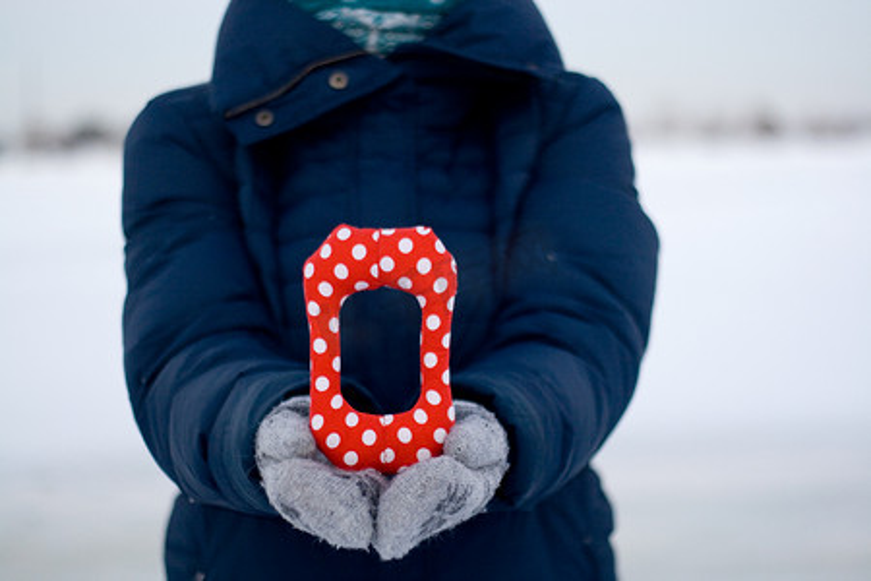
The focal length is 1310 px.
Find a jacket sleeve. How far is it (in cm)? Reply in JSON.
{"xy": [570, 303], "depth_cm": 132.7}
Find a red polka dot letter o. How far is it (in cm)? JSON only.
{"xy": [324, 308], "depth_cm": 107.8}
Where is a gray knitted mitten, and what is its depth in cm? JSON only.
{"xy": [444, 485], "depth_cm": 102.1}
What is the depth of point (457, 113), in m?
1.417
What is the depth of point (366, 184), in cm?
137.1
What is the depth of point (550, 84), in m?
1.425
